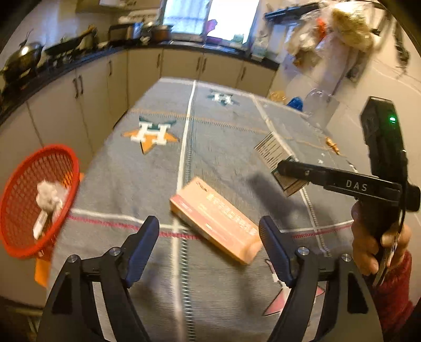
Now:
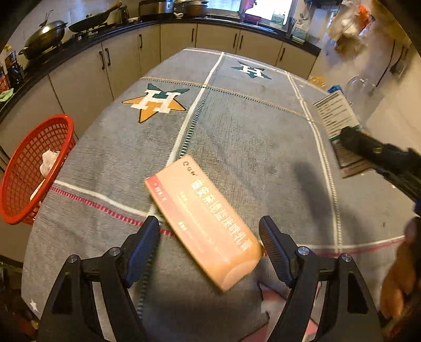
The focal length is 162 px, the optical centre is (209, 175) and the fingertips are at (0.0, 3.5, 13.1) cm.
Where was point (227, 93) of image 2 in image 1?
[207, 122]
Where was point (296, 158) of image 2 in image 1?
[272, 170]
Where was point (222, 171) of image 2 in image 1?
[220, 186]
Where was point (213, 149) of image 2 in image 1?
[210, 171]
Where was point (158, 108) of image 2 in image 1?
[155, 139]
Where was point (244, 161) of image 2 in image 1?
[233, 177]
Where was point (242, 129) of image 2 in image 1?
[226, 152]
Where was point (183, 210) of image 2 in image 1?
[206, 216]
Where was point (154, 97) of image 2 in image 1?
[149, 129]
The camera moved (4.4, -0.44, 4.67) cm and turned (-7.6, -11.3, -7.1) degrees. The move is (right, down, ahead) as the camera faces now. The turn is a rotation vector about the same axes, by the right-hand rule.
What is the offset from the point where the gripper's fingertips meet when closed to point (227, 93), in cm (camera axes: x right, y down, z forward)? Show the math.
In image 1: (207, 122)
Lens distortion: too large to triangulate
Estimated depth ≈ 25.3 cm
Right of the camera ≈ 3.1 cm
Down from the camera ≈ -14.0 cm
From the fingertips = (right, down, depth) − fingertips = (3.1, -14.0, 25.3) − (0.0, 3.5, 13.1) = (3.1, -17.5, 12.2) cm
Would the fingertips close on that exact spot? no
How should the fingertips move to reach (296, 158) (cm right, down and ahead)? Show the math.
In image 1: (272, 170)
Lens distortion: too large to triangulate
Estimated depth ≈ 19.4 cm
Right of the camera ≈ 11.7 cm
Down from the camera ≈ -2.2 cm
From the fingertips = (right, down, depth) − fingertips = (11.7, -2.2, 19.4) − (0.0, 3.5, 13.1) = (11.7, -5.7, 6.3) cm
Would the fingertips close on that exact spot? no
